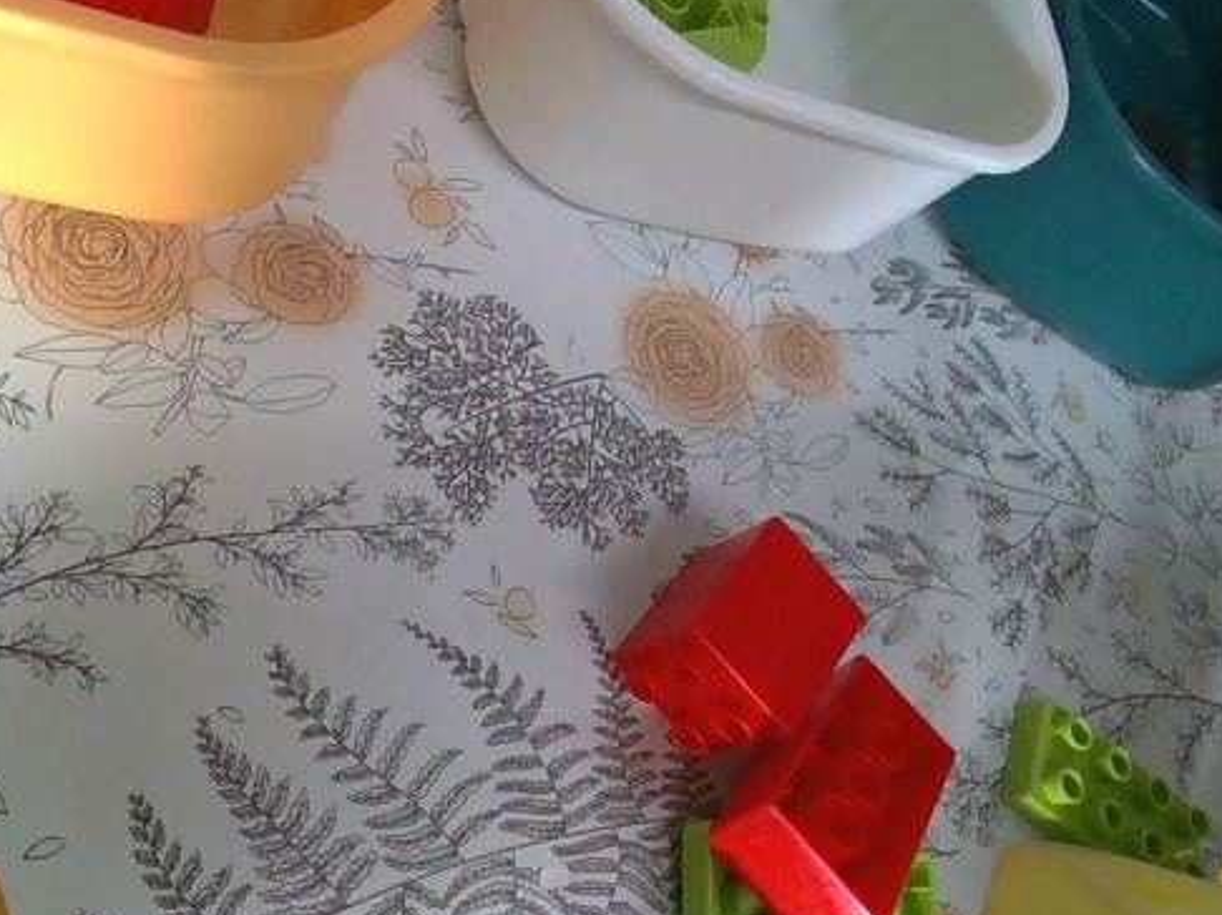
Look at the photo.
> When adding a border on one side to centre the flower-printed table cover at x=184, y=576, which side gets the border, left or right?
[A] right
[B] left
B
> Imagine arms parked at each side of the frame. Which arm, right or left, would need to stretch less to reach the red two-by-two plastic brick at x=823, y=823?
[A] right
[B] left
A
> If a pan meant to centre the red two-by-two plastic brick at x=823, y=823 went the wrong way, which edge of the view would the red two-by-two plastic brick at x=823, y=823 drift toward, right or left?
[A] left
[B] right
B
